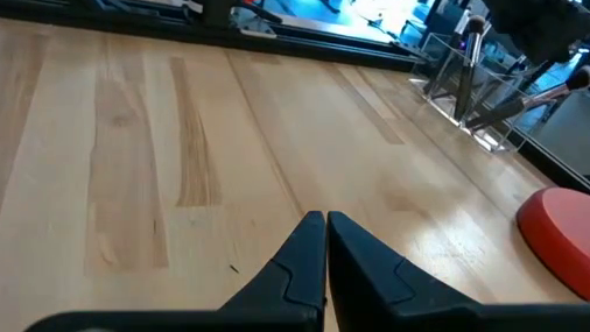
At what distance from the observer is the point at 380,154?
0.39 m

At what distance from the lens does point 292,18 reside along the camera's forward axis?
642 millimetres

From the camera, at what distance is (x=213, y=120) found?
0.35m

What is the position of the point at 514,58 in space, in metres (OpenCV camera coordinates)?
(0.285, -0.139, 0.485)

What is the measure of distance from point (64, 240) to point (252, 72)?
294 mm

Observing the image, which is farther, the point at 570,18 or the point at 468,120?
the point at 468,120

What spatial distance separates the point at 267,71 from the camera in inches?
18.27

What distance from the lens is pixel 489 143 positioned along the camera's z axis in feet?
1.57

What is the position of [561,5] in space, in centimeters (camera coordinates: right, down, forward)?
(24.8, -14.9, 34.6)

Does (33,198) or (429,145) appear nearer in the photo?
(33,198)

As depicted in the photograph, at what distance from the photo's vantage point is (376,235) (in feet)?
0.94

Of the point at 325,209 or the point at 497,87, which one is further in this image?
the point at 497,87

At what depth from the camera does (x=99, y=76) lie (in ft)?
1.15

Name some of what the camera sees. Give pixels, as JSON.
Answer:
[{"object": "clear holder", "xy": [473, 106]}]

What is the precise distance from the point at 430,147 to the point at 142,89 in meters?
0.31

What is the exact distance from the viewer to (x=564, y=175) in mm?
436

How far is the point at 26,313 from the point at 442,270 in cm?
25.4

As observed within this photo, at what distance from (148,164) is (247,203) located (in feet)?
0.26
